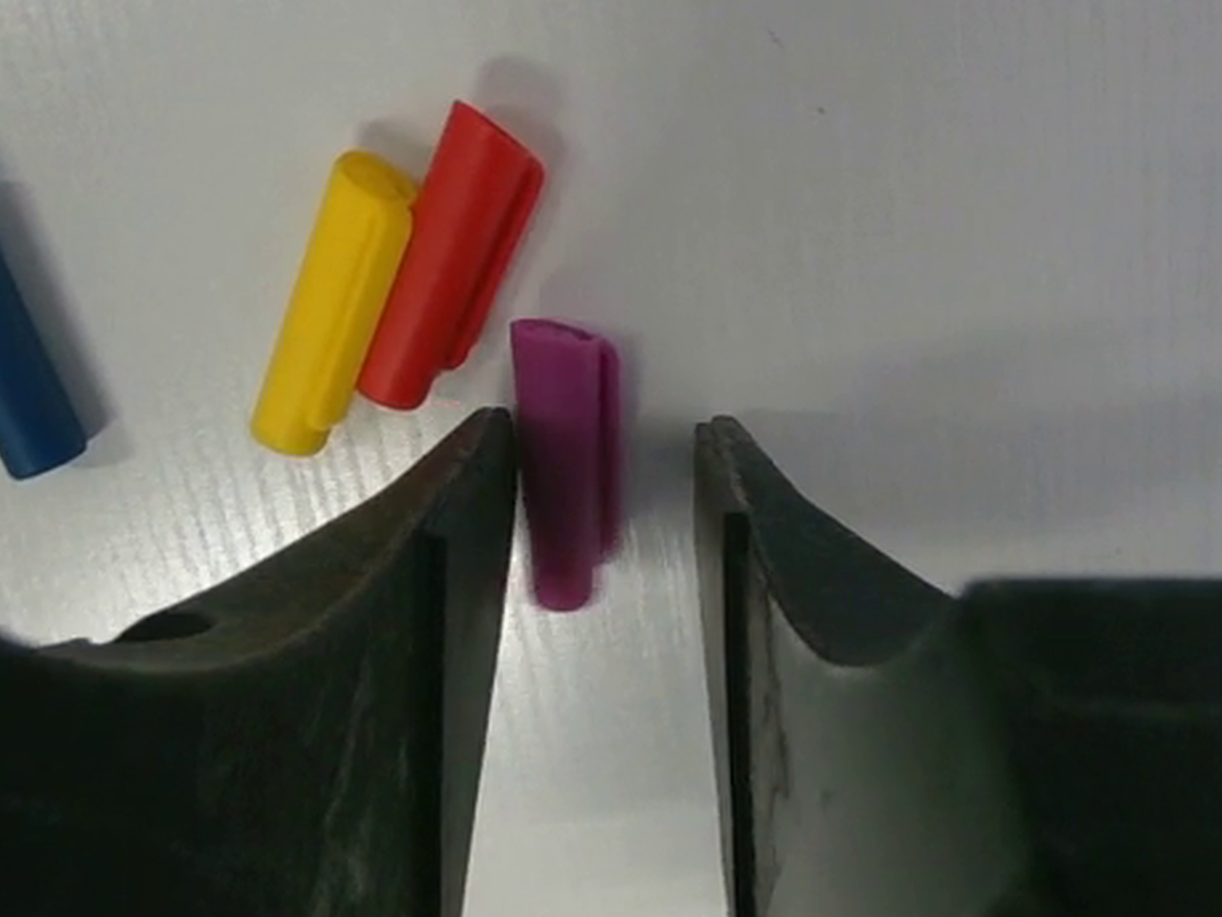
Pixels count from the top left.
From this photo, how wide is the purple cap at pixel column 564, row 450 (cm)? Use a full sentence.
The width of the purple cap at pixel column 564, row 450 is 1.4 centimeters.
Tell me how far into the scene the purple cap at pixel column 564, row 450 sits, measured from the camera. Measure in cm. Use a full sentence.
From where the picture was taken, the purple cap at pixel column 564, row 450 is about 14.7 centimeters away.
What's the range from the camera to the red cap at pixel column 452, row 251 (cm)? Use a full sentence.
Seen from the camera, the red cap at pixel column 452, row 251 lies at a depth of 13.7 centimeters.
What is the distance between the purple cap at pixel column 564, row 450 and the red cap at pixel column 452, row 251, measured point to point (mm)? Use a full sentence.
The 3D distance between the purple cap at pixel column 564, row 450 and the red cap at pixel column 452, row 251 comes to 32 millimeters.
